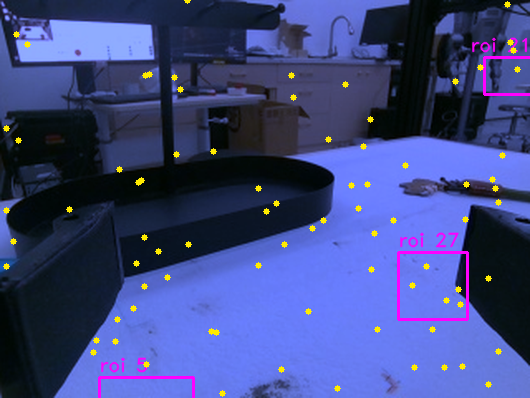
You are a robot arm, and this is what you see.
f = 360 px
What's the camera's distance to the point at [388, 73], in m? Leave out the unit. 3.52
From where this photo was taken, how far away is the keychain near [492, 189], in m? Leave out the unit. 0.40
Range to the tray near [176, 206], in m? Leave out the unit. 0.37
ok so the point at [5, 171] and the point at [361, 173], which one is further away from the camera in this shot point at [5, 171]
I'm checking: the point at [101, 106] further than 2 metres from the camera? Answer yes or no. No.
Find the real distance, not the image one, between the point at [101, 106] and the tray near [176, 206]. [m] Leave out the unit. 1.17
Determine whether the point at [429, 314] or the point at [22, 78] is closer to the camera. point at [429, 314]
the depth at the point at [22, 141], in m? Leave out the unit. 2.32
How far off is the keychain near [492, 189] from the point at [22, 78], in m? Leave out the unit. 2.96
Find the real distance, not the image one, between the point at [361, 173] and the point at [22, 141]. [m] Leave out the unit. 2.55
